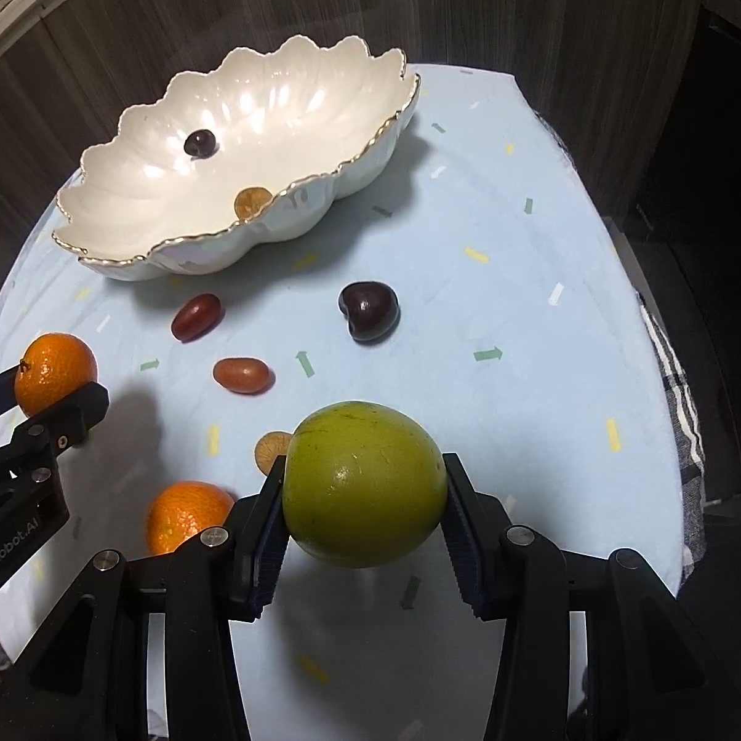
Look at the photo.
Operator: If the camera image is displayed rotated a half-turn, which side, left or right, would the dark cherry @ <368, 306> be on relative to the orange fruit @ <183, 509>? Return JSON.
Robot: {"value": "left"}
Operator: Which way should I push the brown round fruit @ <197, 317> to get it farther from the dark cherry @ <368, 306>: left or right, from the camera's view? Return JSON.
Robot: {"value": "left"}
Operator: Sorting the green fruit @ <365, 489> and the orange fruit @ <183, 509> by pixel x in descending order, which comes first, the green fruit @ <365, 489> or the orange fruit @ <183, 509>? Return JSON.
Robot: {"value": "the green fruit"}
Operator: If this image loads line by line from the top down, which of the green fruit @ <365, 489> or the dark cherry @ <368, 306> appears on screen first? Return JSON.
Robot: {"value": "the dark cherry"}
